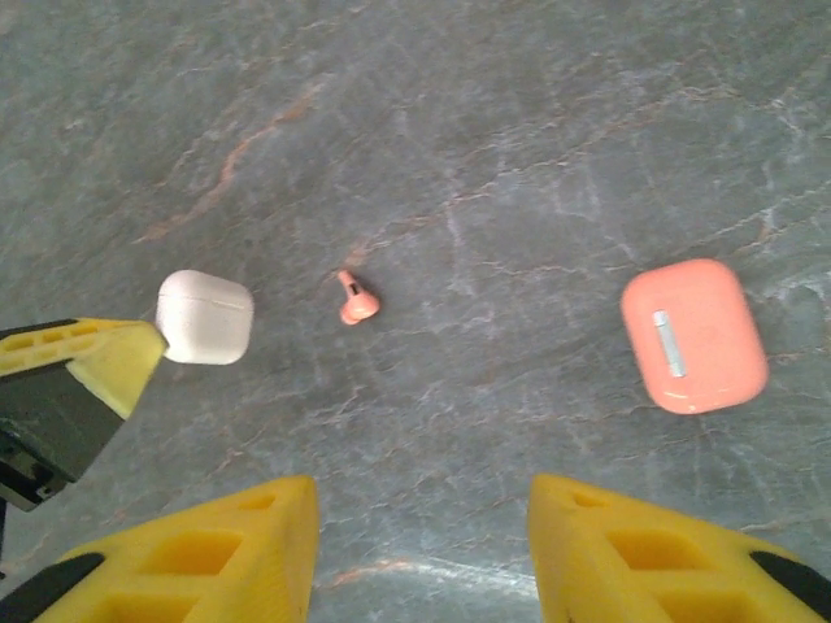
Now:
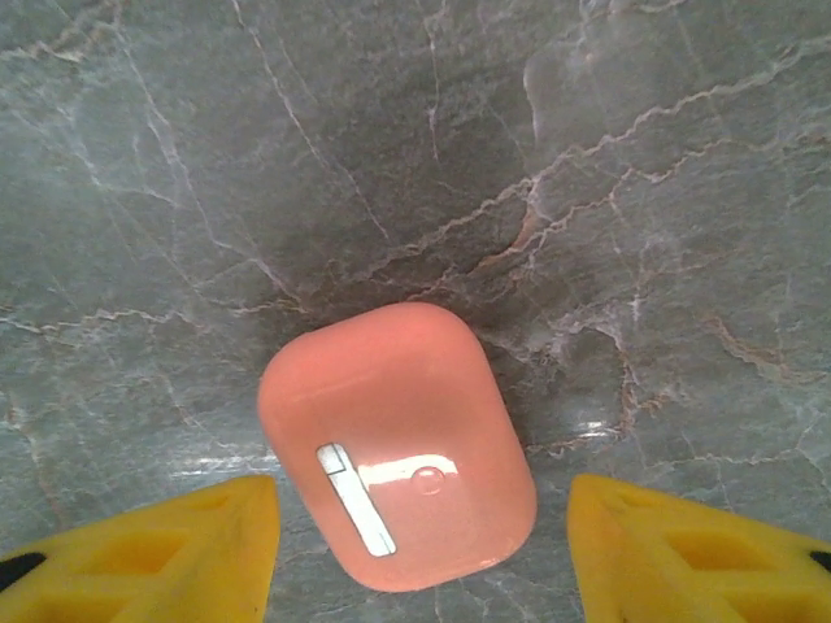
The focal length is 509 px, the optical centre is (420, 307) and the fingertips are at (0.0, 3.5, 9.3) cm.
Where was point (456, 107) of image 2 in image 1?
[729, 179]
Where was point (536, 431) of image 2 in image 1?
[769, 346]
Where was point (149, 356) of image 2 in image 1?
[560, 289]
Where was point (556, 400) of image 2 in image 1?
[781, 327]
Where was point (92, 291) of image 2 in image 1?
[542, 256]
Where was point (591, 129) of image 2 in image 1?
[799, 187]
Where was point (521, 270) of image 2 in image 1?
[760, 253]
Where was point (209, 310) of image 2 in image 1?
[595, 268]
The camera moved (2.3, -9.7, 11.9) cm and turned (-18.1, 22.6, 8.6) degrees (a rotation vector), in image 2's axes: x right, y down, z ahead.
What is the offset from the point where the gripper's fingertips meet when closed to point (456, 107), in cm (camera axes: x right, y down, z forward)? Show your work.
Match in image 1: (729, 179)
Lens distortion: small
Without the rotation = (729, 179) rotated by (18.1, -22.6, -8.6) degrees = (488, -13)
Shift in y = -13 - 107 = -120 px
Pixels from centre = -13 - 307 = -320 px
Depth = (focal length · move down - pixels from centre · move ahead) / shift = (509 · (-9.7) - (-320) · 11.9) / (-120) = (-4937.3 - (-3808)) / (-120) = -1129.3 / (-120) = 9.4 cm
Right of the camera = (x - centre x) · depth / focal length = (456 - 420) · 9.4 / 509 = 0.7 cm
Down from the camera = (y - centre y) · depth / focal length = (107 - 307) · 9.4 / 509 = -3.7 cm
From the fingertips = (right, down, depth) - fingertips = (0.7, -3.7, 9.4) - (0.0, 3.5, 9.3) = (0.7, -7.2, 0.1) cm
Between the fingers? no
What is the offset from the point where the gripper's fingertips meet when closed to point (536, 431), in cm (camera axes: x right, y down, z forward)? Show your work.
Match in image 1: (769, 346)
Lens distortion: small
Without the rotation = (769, 346) rotated by (18.1, -22.6, -8.6) degrees = (524, 155)
Shift in y = 155 - 431 = -276 px
Pixels from centre = 155 - 307 = -152 px
Depth = (focal length · move down - pixels from centre · move ahead) / shift = (509 · (-9.7) - (-152) · 11.9) / (-276) = (-4937.3 - (-1808.8)) / (-276) = -3128.5 / (-276) = 11.3 cm
Right of the camera = (x - centre x) · depth / focal length = (536 - 420) · 11.3 / 509 = 2.6 cm
Down from the camera = (y - centre y) · depth / focal length = (431 - 307) · 11.3 / 509 = 2.8 cm
From the fingertips = (right, down, depth) - fingertips = (2.6, 2.8, 11.3) - (0.0, 3.5, 9.3) = (2.6, -0.7, 2.0) cm
Between the fingers? no
